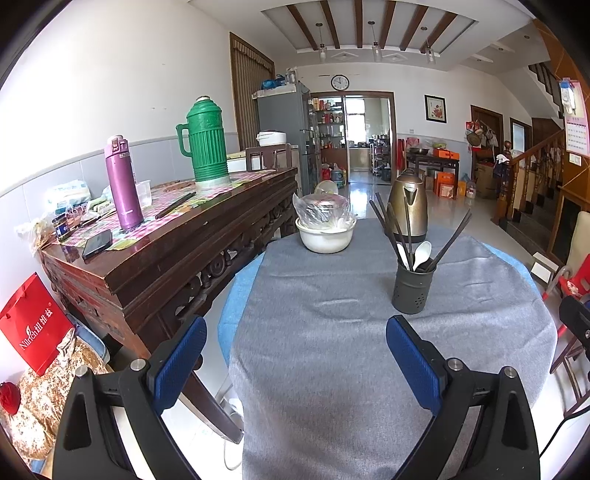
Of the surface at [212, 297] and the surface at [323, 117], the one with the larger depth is the surface at [323, 117].
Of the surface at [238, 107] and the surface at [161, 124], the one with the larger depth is the surface at [238, 107].
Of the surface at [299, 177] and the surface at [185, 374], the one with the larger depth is the surface at [299, 177].
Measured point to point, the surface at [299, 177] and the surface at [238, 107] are 120 cm apart.
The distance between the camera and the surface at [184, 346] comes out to 9 cm.
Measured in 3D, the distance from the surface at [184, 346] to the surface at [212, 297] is 47 cm.
